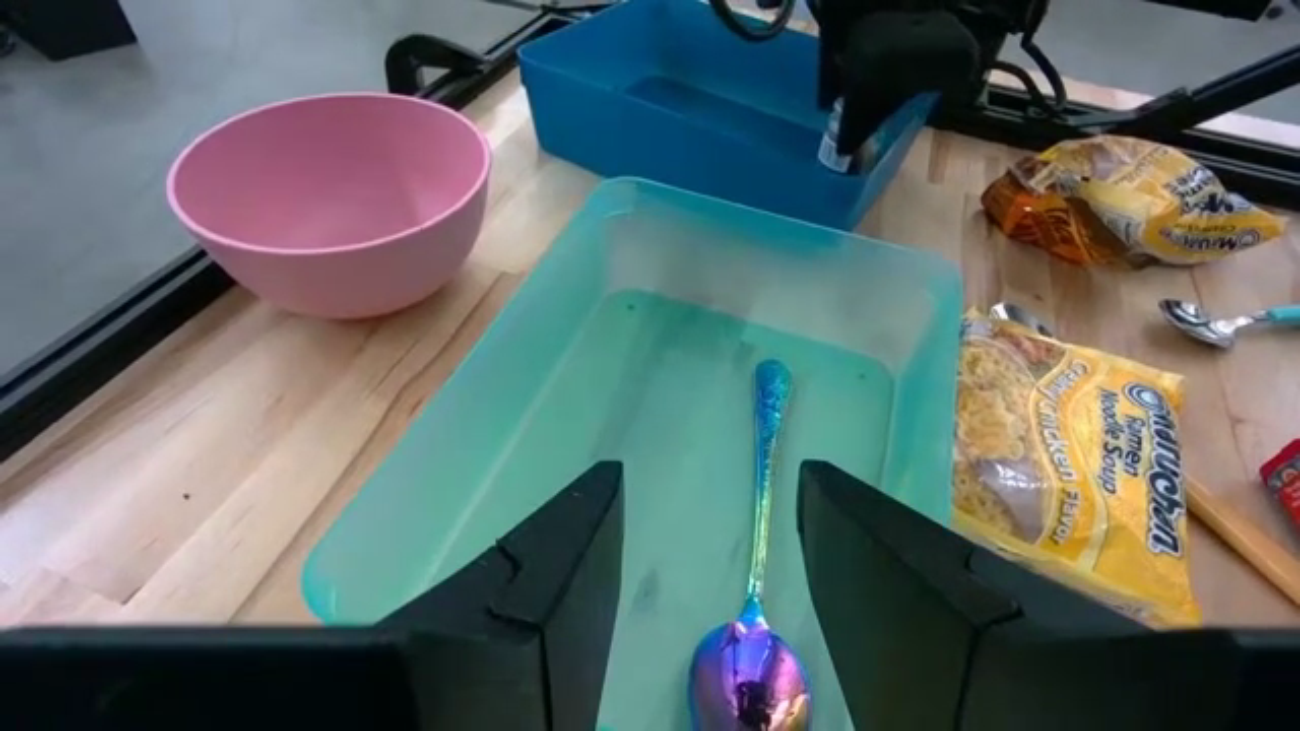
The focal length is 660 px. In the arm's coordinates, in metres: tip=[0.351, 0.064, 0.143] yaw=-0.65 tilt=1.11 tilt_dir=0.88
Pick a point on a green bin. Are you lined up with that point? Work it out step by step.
Green bin: pixel (612, 409)
Going straight down, the gripper lands: below the image
Offset right in the image ~ -0.020 m
Offset up in the image ~ 0.149 m
Image right, in the arm's axes = (cos(yaw), sin(yaw)) = (cos(-0.65), sin(-0.65)) = (0.796, -0.605)
Image up, in the arm's axes = (-sin(yaw), cos(yaw)) = (0.605, 0.796)
Move = offset right * image right + offset up * image up = -0.020 * (0.796, -0.605) + 0.149 * (0.605, 0.796) = (0.074, 0.131) m
Target = tip + move = (0.351, 0.064) + (0.074, 0.131) = (0.425, 0.195) m
Distance to move = sqrt(0.074**2 + 0.131**2) = 0.150 m
Lined up (within 0.02 m)? 0.150 >= 0.02, so no
